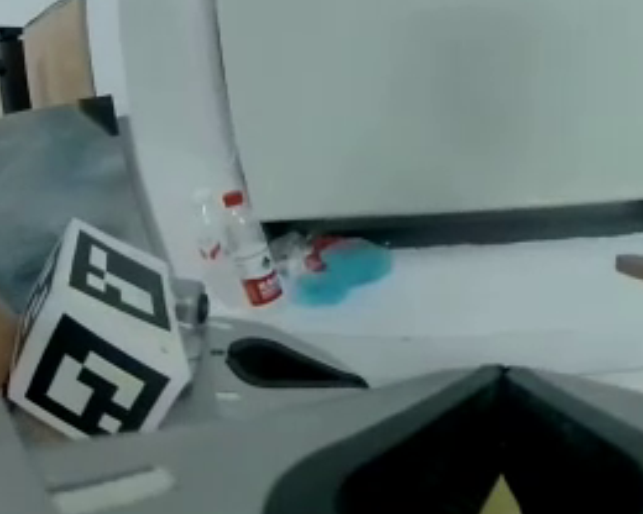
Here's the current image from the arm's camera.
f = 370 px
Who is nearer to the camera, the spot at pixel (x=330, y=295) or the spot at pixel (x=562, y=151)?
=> The spot at pixel (x=562, y=151)
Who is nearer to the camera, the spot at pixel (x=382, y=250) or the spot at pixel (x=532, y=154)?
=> The spot at pixel (x=532, y=154)
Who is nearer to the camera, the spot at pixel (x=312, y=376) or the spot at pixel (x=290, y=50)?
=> The spot at pixel (x=312, y=376)
